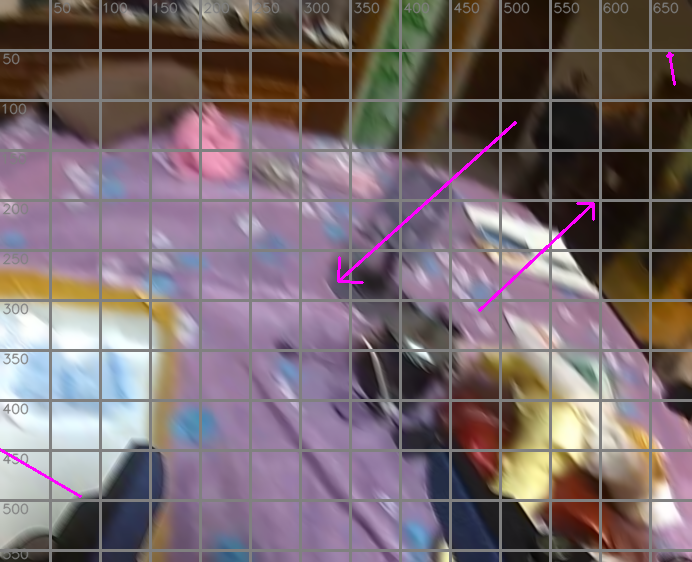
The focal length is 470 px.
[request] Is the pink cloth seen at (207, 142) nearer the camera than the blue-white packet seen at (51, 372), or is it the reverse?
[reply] The blue-white packet is the nearer one.
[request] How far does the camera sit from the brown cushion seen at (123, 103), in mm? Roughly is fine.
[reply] 521 millimeters or so.
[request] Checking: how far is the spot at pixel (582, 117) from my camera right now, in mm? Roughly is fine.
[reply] The camera is 2807 millimeters from the spot at pixel (582, 117).
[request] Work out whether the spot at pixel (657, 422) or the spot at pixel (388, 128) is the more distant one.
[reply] The spot at pixel (388, 128) is more distant.
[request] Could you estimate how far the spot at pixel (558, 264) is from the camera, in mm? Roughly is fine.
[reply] Approximately 665 millimeters.
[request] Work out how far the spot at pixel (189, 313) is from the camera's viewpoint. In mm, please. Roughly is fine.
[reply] Maybe 333 millimeters.
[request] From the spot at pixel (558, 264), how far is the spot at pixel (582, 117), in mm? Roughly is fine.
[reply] I'd say 2737 millimeters.
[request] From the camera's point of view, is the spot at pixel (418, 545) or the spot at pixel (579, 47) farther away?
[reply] My answer is the spot at pixel (579, 47).
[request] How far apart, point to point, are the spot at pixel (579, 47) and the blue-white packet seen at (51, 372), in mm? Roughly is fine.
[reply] roughly 5487 millimeters
